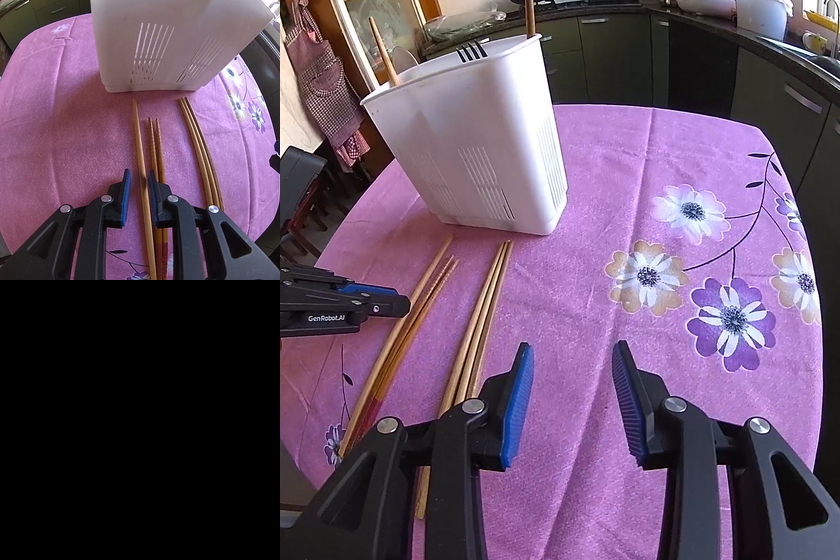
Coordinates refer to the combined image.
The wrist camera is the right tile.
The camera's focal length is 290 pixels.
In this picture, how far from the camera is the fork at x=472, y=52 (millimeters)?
Estimated at 159mm.

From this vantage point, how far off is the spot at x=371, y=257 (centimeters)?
The camera is 28.5cm from the spot at x=371, y=257.

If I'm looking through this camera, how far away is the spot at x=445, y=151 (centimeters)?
Roughly 18.3cm from the viewpoint.

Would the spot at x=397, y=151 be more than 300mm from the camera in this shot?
Nope.

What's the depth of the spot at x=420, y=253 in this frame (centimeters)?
It's about 26.8cm away.

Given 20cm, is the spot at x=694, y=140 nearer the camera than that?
Nope.

